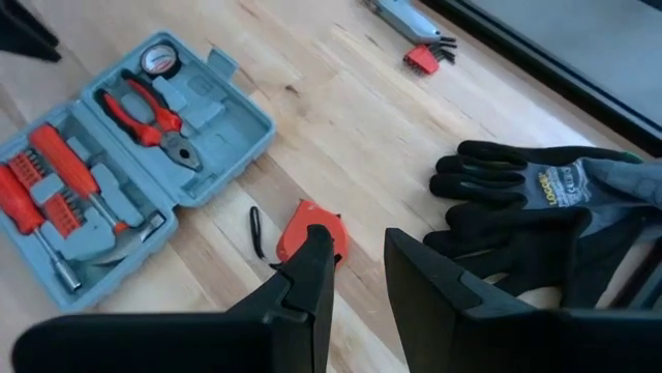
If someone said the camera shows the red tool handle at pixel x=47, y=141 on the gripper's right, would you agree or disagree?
disagree

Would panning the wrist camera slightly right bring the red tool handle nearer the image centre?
no

